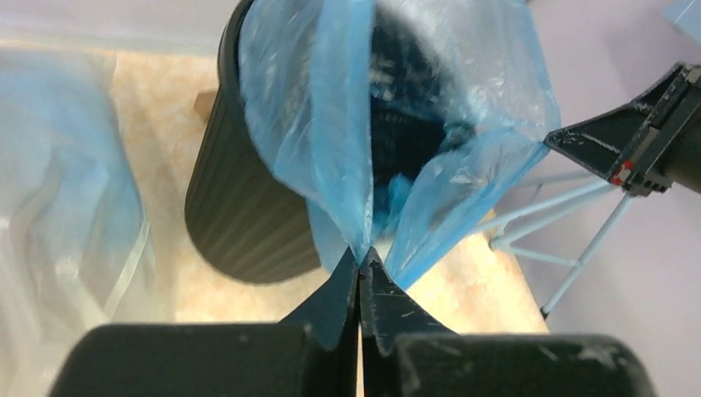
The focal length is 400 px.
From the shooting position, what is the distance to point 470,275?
0.696 m

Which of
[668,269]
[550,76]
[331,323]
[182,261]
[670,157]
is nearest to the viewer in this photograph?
[331,323]

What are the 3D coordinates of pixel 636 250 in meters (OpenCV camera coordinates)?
(0.491, 0.089, 0.665)

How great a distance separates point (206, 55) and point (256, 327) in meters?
0.633

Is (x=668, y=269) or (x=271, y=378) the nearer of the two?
(x=271, y=378)

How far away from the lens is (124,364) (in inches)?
1.26

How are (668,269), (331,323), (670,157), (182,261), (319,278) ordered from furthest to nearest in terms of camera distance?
(668,269) > (319,278) > (182,261) > (670,157) > (331,323)

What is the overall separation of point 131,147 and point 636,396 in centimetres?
53.7

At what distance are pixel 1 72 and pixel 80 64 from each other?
0.087 meters

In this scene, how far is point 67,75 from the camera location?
0.338 metres

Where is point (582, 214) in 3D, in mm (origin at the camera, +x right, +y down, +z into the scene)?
(433, 29, 728)

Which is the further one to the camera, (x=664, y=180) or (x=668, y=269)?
(x=668, y=269)

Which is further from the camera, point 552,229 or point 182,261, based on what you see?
point 552,229

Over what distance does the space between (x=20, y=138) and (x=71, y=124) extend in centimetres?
4.4

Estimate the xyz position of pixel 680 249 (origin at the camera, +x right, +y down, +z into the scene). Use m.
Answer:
(0.527, 0.081, 0.617)

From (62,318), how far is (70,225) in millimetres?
60

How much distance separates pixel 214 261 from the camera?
0.458 meters

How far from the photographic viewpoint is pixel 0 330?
234mm

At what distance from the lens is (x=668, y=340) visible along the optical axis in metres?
0.650

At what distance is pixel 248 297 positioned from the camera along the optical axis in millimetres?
481

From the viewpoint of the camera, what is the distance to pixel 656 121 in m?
0.296

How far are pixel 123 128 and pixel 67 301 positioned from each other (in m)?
0.284

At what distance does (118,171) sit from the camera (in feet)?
1.026
